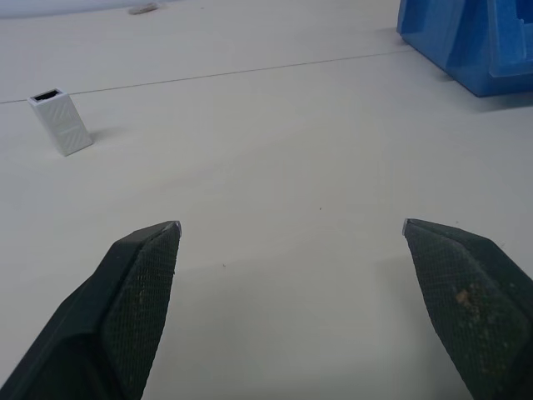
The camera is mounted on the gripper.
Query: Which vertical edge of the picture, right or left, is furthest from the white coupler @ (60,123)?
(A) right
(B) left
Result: A
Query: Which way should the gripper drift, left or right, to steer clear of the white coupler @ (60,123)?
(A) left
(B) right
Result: B
